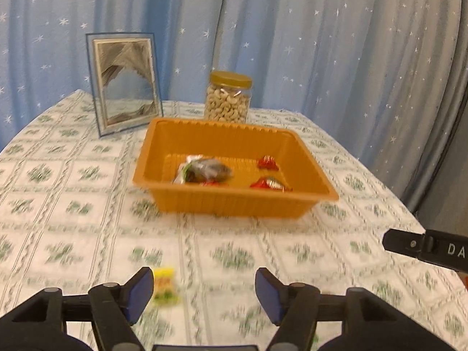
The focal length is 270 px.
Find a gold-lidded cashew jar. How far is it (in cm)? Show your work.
Pixel: (229, 98)
Edge pixels: (206, 94), (250, 101)
Size in pixels = √((250 − 206)² + (101 − 94)²) = 45 px
True size ≈ 9.6 cm
Depth = focal length × true size / size in pixels = 270 × 9.6 / 45 = 57.6 cm
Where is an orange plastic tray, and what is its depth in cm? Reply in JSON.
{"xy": [234, 204], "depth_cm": 34.9}
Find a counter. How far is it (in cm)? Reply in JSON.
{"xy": [75, 210], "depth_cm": 34.4}
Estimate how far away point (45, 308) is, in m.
0.08
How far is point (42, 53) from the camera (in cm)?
64.1
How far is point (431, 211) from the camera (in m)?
1.03
